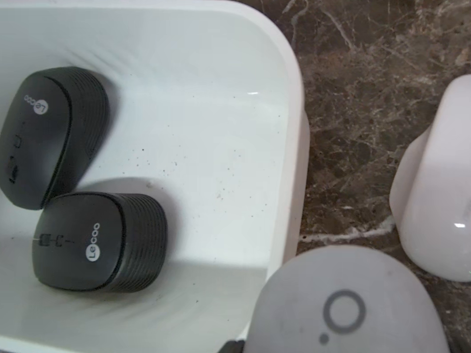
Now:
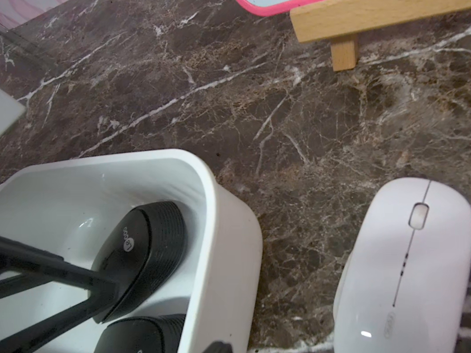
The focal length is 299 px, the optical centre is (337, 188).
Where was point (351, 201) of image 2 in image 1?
[405, 96]
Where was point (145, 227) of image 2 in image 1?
moved
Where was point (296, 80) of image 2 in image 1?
out of view
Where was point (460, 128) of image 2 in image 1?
out of view
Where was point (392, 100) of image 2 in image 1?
out of view
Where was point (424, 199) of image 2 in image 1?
out of view
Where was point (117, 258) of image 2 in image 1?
moved
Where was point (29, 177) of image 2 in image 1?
out of view
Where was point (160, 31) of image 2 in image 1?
out of view
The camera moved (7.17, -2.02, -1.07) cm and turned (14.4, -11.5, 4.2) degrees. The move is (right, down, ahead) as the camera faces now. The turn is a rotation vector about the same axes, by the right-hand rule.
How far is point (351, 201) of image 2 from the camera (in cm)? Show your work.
Same point in image 1: (405, 96)
Lens distortion: small, but non-square pixels can throw off triangulation
Depth ≈ 20.2 cm
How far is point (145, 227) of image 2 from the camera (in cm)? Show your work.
Same point in image 1: it moved, so can't triangulate
Depth ≈ 21.4 cm
